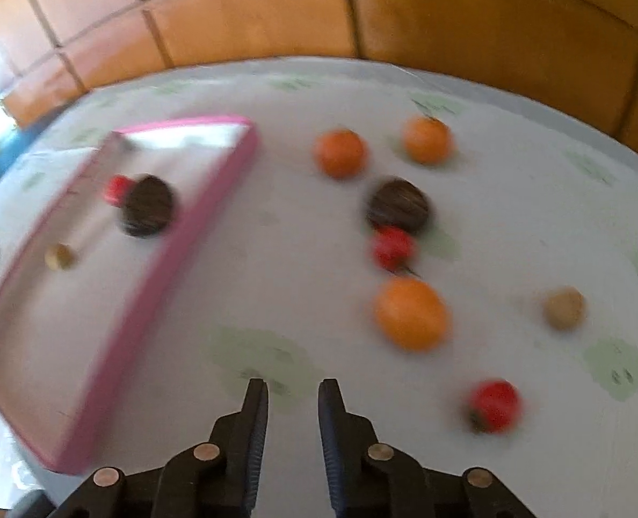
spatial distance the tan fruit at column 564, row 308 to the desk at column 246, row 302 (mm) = 195
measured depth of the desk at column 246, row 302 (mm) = 196
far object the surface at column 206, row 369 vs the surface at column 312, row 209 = surface at column 312, row 209
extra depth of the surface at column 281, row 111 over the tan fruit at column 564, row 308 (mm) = 170
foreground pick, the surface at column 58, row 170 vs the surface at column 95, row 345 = surface at column 95, row 345
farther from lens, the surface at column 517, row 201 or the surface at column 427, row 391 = surface at column 517, row 201
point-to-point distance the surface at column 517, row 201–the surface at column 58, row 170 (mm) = 562
